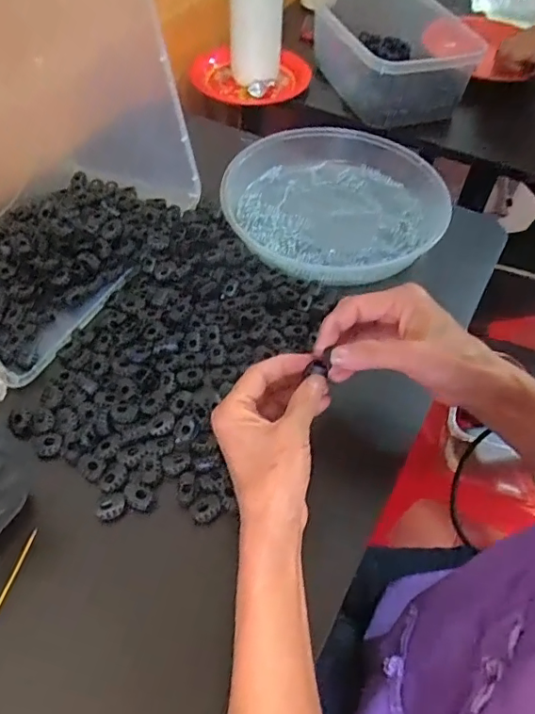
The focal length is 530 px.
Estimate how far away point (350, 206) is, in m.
0.555
